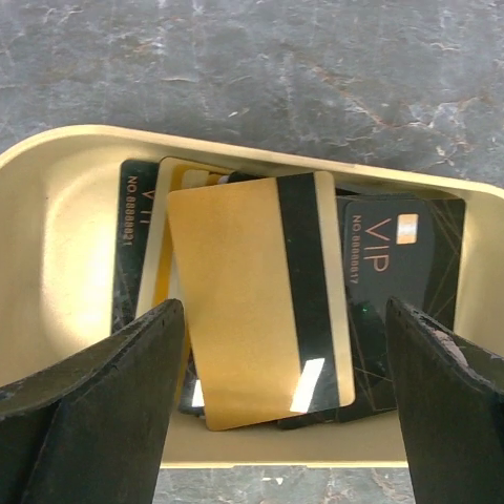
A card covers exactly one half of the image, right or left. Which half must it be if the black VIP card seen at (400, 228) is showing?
Left.
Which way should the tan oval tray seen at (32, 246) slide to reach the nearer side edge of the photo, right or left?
Left.
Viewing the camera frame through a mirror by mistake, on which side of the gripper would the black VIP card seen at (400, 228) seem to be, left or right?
Left.
